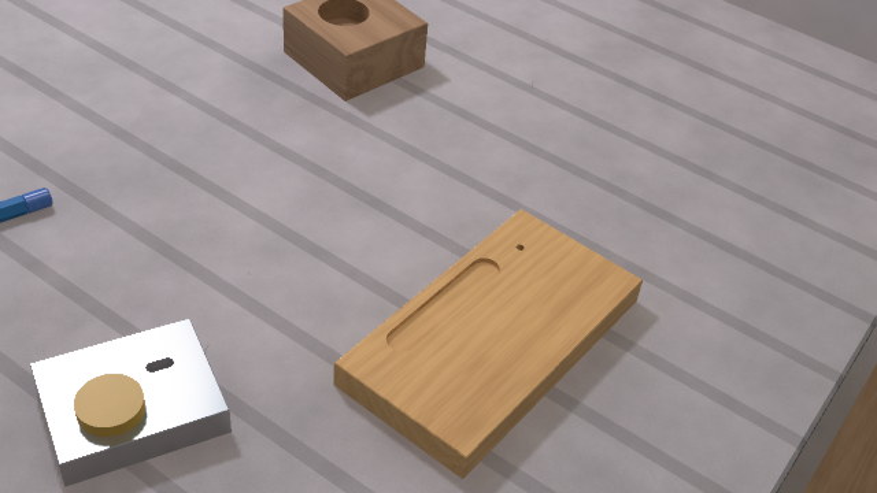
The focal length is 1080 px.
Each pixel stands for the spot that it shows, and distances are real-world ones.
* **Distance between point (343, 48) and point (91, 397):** 28.1 cm
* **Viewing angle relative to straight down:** 46 deg
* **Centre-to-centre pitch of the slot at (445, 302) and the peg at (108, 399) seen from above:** 16.6 cm
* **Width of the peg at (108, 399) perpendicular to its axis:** 3.0 cm
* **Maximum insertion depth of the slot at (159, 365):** 0.5 cm
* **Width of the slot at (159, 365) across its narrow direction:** 0.6 cm
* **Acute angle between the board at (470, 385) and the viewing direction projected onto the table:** 34 deg
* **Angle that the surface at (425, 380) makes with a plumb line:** 90 deg
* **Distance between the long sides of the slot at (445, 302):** 1.5 cm
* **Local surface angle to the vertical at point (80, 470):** 0 deg
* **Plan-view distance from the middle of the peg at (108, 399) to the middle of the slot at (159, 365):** 3.1 cm
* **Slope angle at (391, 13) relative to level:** 0 deg
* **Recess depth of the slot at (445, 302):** 0.3 cm
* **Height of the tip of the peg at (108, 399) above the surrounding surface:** 0.7 cm
